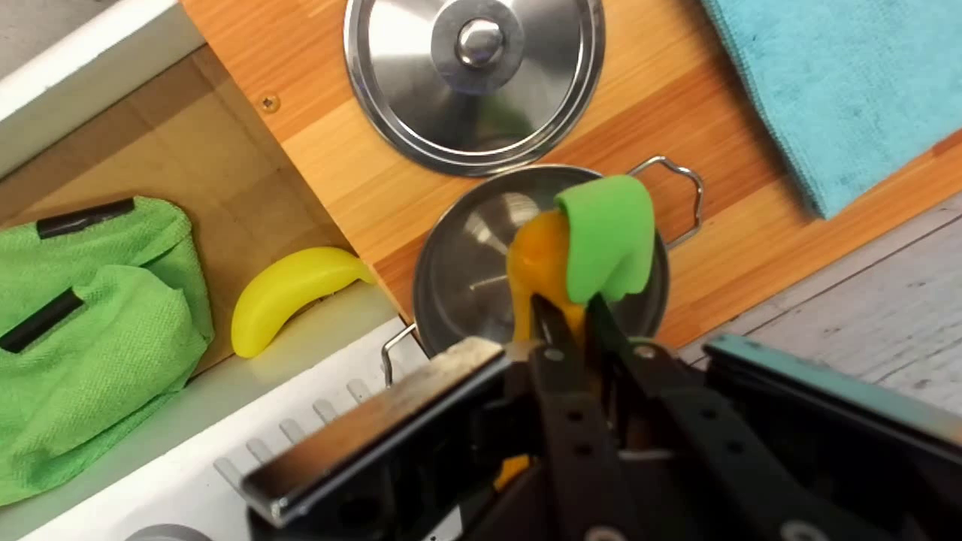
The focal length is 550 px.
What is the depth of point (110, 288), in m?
0.294
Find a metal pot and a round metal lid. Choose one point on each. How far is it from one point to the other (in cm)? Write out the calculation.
Metal pot: pixel (462, 295), depth: about 22.4 cm
Round metal lid: pixel (476, 70), depth: about 21.2 cm
Gap in the image plane: about 8.7 cm
Depth gap = 22.4 - 21.2 = 1.2 cm
Straight-line distance = sqrt(gap in the image plane^2 + depth gap^2) = sqrt(8.7^2 + 1.2^2) = 8.8 cm
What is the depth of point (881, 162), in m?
0.220
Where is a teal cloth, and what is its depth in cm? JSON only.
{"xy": [850, 64], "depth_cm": 21.1}
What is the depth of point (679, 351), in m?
0.256
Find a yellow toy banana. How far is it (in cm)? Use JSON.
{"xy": [316, 271], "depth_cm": 30.8}
